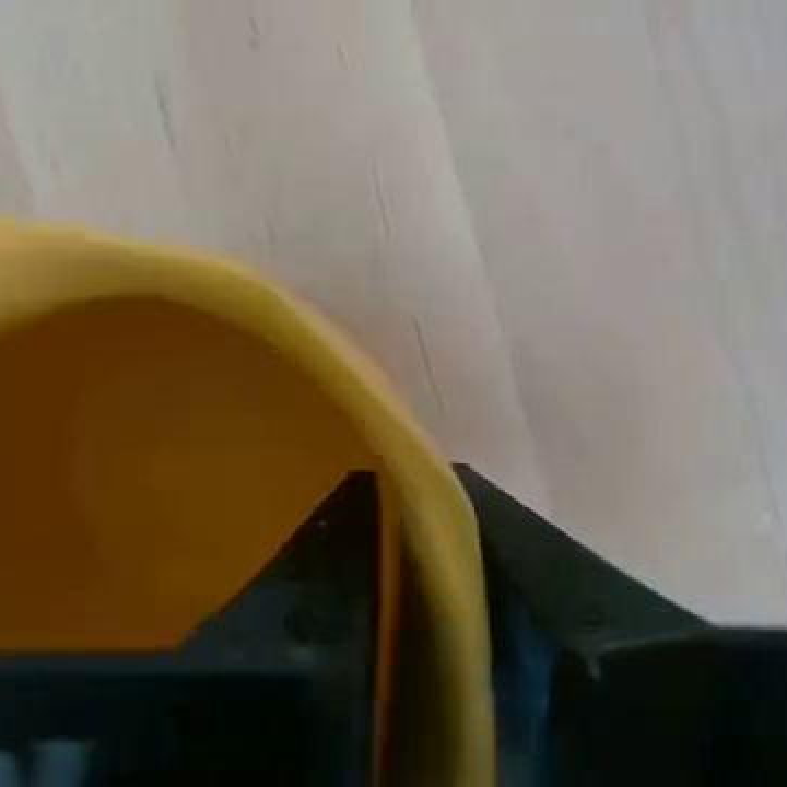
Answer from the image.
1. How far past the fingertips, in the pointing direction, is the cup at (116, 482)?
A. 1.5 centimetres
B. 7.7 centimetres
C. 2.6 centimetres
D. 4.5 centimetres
D
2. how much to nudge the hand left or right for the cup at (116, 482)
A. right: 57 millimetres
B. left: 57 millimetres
B
